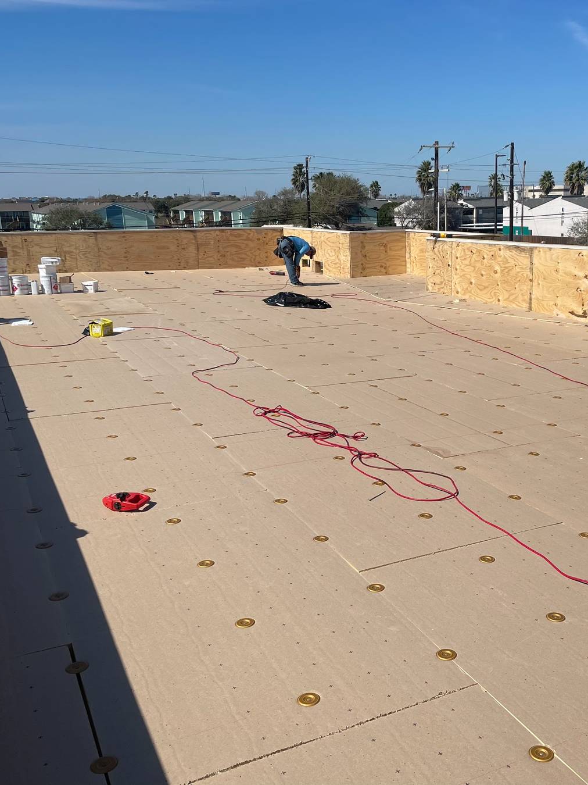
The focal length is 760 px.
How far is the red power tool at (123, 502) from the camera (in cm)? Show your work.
Edge pixels: (101, 501), (150, 501)
Real size across the view ≈ 29.1 cm
Apparent size = 150 - 101 = 49 px
Distance from the camera = focal length · real size / apparent size = 760 · 29.1 / 49 = 451.3 cm
